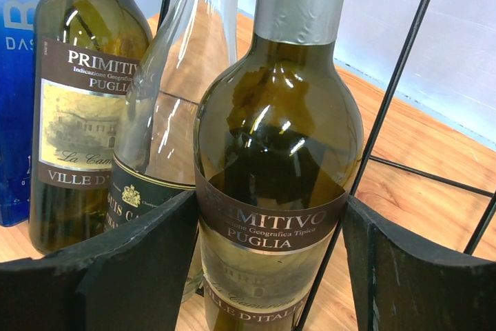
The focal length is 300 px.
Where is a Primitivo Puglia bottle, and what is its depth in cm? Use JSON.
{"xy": [279, 131], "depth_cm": 9.8}
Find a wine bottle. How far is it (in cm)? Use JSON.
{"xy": [92, 32], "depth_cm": 19.2}
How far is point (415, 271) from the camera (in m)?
0.065
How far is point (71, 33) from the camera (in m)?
0.188
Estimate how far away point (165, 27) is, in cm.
18.5
